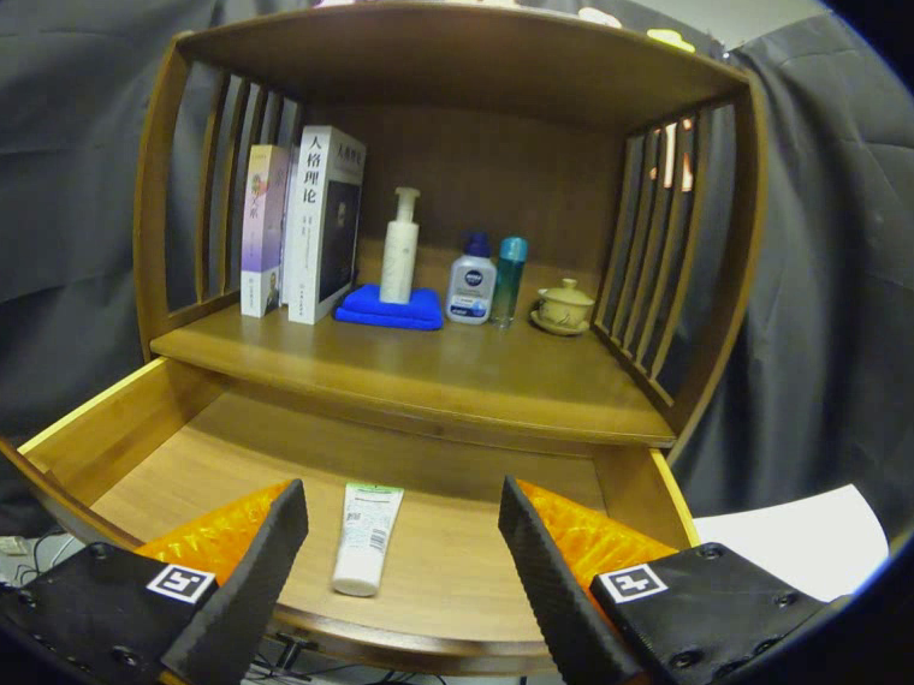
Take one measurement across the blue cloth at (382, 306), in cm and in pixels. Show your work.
Actual span ≈ 12.4 cm
Opposite edges: (342, 304), (441, 310)
Apparent span = sqrt((441 - 342)^2 + (310 - 304)^2) = 99 px
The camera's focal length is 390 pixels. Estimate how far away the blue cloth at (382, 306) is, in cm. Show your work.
Depth = focal length * actual span / apparent span = 390 * 12.4 / 99 = 48.8 cm
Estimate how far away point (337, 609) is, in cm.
21.2
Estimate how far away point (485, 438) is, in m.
0.435
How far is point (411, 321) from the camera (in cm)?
48.5
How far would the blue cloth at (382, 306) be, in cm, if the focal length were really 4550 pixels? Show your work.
Depth = focal length * actual span / apparent span = 4550 * 12.4 / 99 = 569.9 cm
